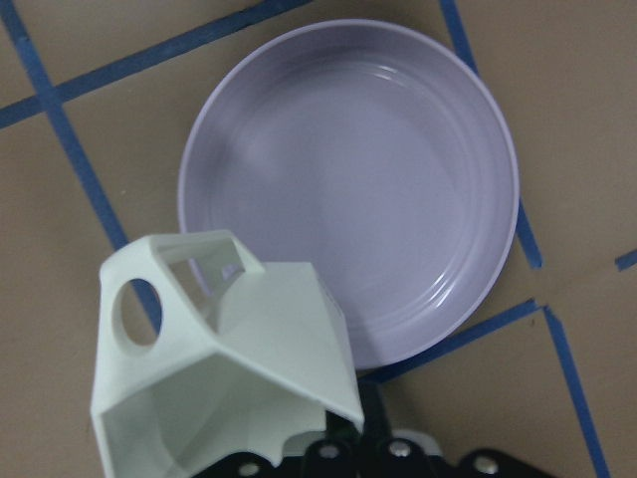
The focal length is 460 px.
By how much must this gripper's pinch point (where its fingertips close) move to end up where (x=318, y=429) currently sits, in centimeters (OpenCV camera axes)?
(-1.4, 1.4, 1.3)

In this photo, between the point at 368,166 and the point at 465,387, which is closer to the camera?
the point at 368,166

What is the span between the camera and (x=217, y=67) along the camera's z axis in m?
0.268

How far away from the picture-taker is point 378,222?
292mm

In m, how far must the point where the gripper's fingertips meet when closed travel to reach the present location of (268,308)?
0.047

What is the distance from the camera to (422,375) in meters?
0.315

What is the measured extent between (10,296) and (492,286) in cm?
28.9

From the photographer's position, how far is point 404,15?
28.0cm

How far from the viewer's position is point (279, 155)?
0.906 ft

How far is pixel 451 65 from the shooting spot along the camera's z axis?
0.269m

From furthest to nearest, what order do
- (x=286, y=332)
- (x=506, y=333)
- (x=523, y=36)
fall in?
1. (x=506, y=333)
2. (x=523, y=36)
3. (x=286, y=332)

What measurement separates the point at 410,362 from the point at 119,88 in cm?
24.9

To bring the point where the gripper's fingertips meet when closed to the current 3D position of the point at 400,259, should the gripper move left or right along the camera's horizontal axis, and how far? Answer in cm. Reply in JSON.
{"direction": "right", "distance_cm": 3.8}

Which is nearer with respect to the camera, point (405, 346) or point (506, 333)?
point (405, 346)

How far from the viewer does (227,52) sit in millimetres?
268

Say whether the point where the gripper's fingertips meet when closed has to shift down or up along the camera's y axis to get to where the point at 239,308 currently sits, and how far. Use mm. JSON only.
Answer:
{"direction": "up", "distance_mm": 34}

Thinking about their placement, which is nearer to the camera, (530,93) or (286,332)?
(286,332)

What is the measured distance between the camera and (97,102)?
26.1cm

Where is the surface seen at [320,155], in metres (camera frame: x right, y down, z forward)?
(-0.001, -0.050, 0.281)

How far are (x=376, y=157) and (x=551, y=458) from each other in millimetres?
258

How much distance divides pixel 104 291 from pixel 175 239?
3.2 cm

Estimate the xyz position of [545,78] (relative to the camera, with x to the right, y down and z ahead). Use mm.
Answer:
(145, -104, 299)

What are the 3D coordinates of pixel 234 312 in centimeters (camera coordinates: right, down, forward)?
(-3.1, 2.6, 16.0)

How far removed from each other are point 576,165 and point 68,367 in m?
0.352

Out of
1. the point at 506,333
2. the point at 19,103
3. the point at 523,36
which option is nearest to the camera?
the point at 19,103

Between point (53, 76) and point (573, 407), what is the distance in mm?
405

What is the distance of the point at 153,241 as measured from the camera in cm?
16.3
